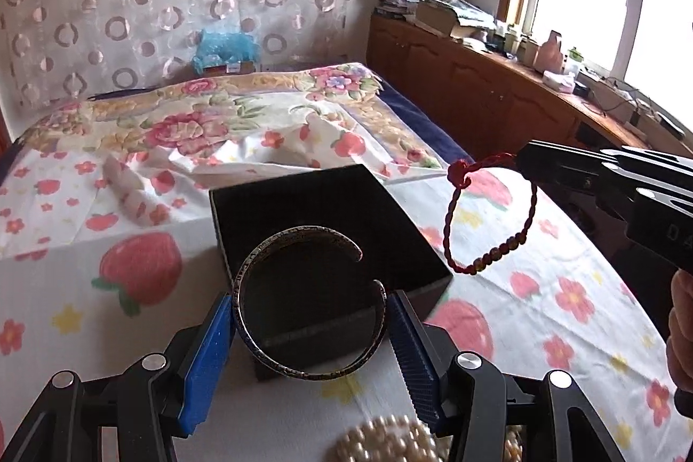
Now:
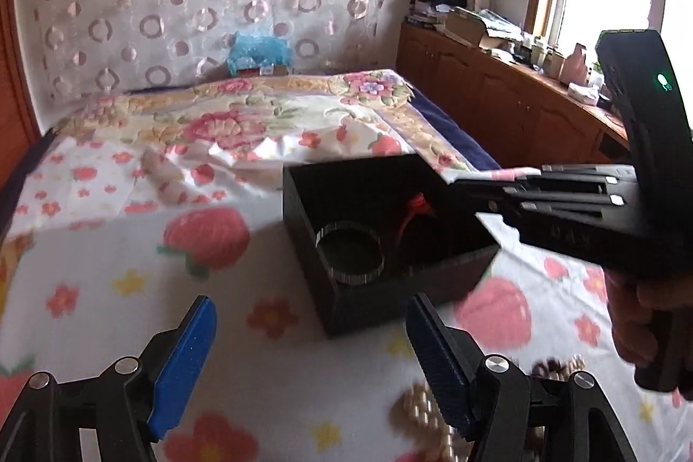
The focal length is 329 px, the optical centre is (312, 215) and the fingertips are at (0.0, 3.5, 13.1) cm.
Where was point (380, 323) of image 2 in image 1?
[313, 364]
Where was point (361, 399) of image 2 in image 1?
[293, 445]
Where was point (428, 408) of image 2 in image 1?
[365, 457]
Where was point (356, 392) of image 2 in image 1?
[288, 438]
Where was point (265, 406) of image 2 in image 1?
[193, 451]
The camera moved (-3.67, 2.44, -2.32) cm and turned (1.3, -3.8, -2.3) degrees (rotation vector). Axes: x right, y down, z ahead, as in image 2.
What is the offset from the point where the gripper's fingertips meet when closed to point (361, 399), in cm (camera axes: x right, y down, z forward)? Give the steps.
In image 1: (293, 445)
Lens distortion: too large to triangulate
Depth ≈ 17.7 cm
Right of the camera ≈ 3.0 cm
Down from the camera ≈ 11.3 cm
From the fingertips = (right, down, depth) - fingertips = (3.0, 11.3, 17.7) - (0.0, 3.5, 13.1) = (3.0, 7.8, 4.6) cm
Between the fingers? no
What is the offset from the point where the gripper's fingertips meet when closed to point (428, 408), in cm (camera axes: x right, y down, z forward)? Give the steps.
In image 1: (365, 457)
Lens distortion: too large to triangulate
Depth ≈ 16.5 cm
Right of the camera ≈ 7.1 cm
Down from the camera ≈ 11.7 cm
From the fingertips = (right, down, depth) - fingertips = (7.1, 11.7, 16.5) - (0.0, 3.5, 13.1) = (7.1, 8.2, 3.4) cm
Between the fingers? no
